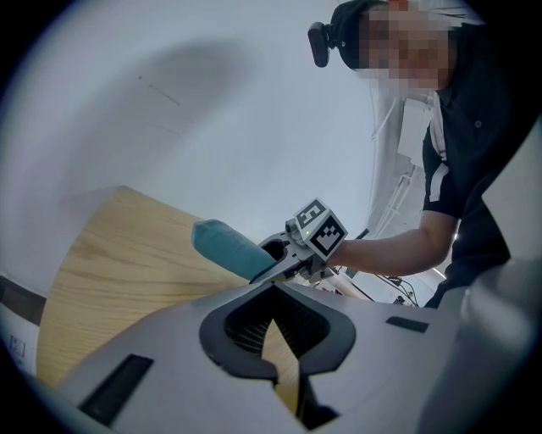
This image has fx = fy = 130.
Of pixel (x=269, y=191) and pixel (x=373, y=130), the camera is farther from pixel (x=373, y=130).
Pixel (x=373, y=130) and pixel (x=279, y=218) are 130.3 cm apart.
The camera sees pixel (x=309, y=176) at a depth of 66.0 cm.
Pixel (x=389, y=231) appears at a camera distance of 439.7 cm.
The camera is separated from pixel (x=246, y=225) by 56.8 cm.
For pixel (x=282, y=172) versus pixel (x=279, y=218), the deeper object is pixel (x=279, y=218).
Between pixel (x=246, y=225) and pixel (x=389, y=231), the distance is 655.6 cm.
